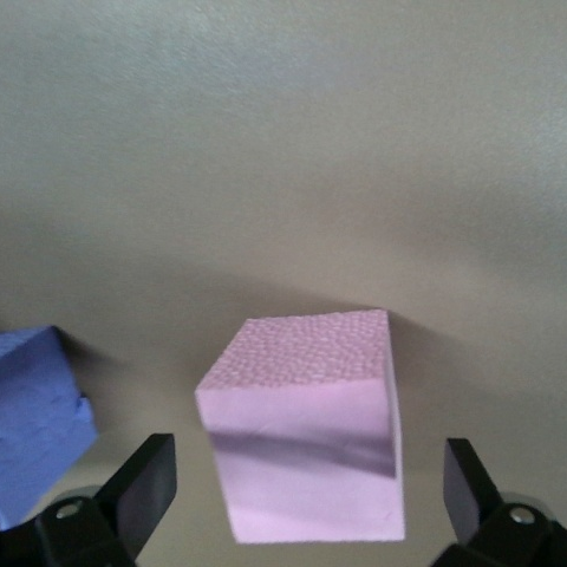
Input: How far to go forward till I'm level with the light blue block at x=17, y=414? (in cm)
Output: About 2.2 centimeters.
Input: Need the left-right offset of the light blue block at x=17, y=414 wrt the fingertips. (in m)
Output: 0.122 meters left.
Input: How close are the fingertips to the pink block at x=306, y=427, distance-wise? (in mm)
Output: About 30 millimeters.
